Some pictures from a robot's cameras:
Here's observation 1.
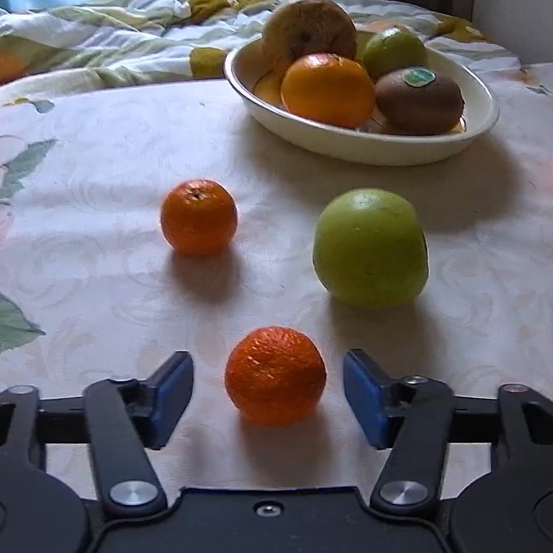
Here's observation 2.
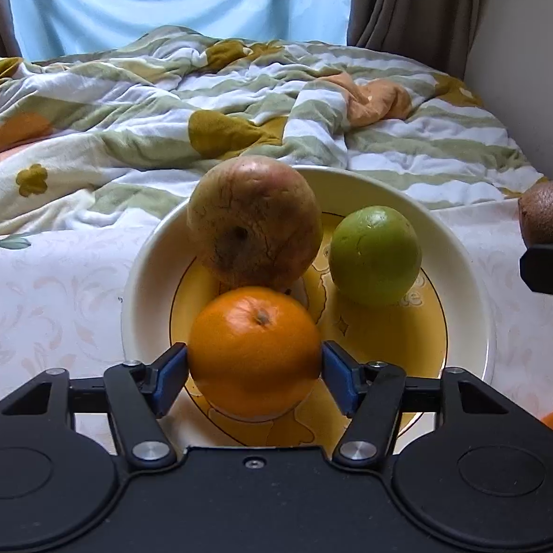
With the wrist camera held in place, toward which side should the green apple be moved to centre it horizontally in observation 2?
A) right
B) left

B

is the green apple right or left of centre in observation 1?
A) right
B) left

A

